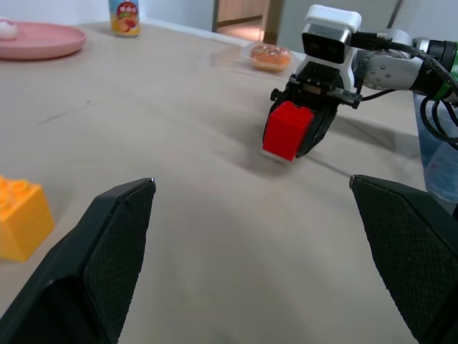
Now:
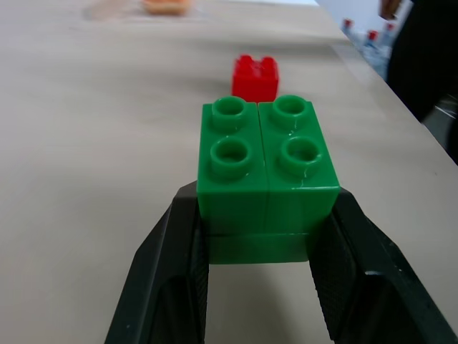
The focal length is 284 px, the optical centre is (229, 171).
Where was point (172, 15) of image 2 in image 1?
[269, 72]
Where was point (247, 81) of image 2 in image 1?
[284, 137]
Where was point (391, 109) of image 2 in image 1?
hidden
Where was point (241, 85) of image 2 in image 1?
[279, 138]
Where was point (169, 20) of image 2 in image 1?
[265, 76]
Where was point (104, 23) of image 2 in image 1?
[217, 69]
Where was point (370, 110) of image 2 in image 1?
hidden
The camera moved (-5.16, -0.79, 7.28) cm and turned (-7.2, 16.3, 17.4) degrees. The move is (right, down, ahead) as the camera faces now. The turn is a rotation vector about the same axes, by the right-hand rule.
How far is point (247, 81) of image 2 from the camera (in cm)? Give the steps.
In image 1: (284, 137)
Lens distortion: small
Without the rotation = (284, 137) rotated by (7.2, -16.3, -17.4) degrees = (186, 98)
Shift in x = 186 - 247 = -61 px
Pixels from centre = 186 - 229 = -43 px
Depth = (focal length * move right - pixels from centre * move ahead) / shift = (284 * (-5.16) - (-43) * 7.28) / (-61) = (-1465.44 - (-313.04)) / (-61) = -1152.4 / (-61) = 18.9 cm
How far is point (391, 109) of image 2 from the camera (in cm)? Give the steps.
In image 1: hidden, so can't triangulate
Depth ~ 23.6 cm
